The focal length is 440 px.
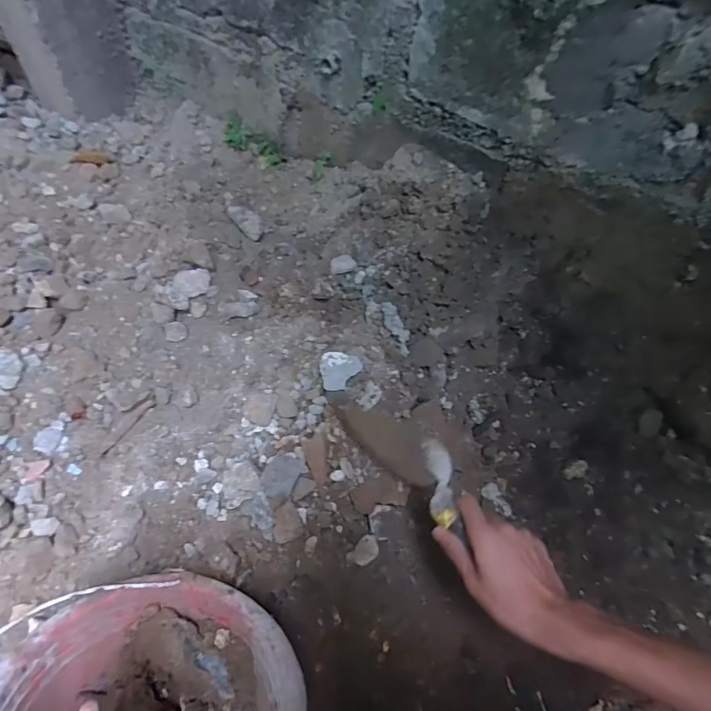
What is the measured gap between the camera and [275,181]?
2.721 ft

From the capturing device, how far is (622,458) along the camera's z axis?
26.21 inches

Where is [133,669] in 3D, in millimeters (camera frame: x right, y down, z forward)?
(-215, 304, 406)

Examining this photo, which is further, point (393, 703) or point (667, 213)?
point (667, 213)

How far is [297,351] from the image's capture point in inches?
24.60

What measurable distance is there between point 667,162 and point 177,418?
68.5 cm

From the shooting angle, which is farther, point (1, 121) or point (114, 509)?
point (1, 121)

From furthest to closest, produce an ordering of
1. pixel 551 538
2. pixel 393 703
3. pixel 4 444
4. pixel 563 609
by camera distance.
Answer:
pixel 551 538
pixel 4 444
pixel 393 703
pixel 563 609

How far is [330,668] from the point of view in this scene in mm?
491

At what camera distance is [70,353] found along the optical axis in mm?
610

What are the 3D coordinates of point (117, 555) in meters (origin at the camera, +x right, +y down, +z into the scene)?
(-0.278, 0.234, 0.493)

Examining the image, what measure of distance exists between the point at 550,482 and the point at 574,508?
0.045 meters

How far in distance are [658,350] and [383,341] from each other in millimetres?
425

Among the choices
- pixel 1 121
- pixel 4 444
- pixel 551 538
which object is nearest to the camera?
pixel 4 444

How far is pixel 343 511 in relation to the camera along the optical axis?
55.1cm

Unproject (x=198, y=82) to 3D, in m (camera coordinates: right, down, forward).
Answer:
(-0.291, -0.504, 0.819)

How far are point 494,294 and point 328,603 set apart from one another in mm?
495

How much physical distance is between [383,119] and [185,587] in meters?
0.676

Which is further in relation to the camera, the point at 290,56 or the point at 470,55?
the point at 290,56

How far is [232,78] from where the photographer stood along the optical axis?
76.8cm

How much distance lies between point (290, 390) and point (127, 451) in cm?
22.0

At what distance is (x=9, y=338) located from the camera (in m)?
0.599

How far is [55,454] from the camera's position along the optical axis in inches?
20.97
